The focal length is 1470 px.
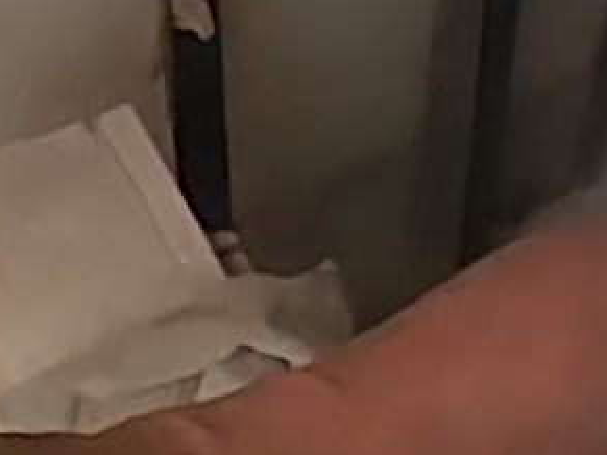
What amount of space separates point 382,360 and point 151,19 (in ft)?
4.676

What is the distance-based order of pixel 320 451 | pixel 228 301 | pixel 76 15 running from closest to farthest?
pixel 320 451 < pixel 228 301 < pixel 76 15

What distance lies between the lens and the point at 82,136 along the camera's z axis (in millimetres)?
1484

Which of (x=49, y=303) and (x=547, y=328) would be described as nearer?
(x=547, y=328)

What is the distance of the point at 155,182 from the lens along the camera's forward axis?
4.887ft

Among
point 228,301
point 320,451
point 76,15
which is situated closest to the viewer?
point 320,451

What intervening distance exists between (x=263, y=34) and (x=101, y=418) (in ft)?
2.578

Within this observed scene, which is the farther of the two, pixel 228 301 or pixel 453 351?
pixel 228 301

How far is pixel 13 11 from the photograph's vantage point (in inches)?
67.25

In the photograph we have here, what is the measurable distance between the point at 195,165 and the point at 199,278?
2.059 ft

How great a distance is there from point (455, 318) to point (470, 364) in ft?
0.045

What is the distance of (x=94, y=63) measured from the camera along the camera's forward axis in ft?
5.936

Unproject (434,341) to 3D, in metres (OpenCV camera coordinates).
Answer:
(0.036, 0.031, 0.413)

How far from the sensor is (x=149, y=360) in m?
1.346

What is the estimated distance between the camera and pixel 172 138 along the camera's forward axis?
6.412 feet

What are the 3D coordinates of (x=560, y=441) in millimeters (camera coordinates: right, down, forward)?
(73, 61, 432)

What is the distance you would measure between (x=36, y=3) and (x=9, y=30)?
49 millimetres

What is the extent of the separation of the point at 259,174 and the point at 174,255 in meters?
0.745

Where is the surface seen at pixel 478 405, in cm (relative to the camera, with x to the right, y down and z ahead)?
(4.9, 5.0, 42.0)

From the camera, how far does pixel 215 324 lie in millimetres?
1364

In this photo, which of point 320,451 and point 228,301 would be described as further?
point 228,301

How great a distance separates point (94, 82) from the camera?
1.832 meters

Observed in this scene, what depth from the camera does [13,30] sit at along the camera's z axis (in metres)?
1.730
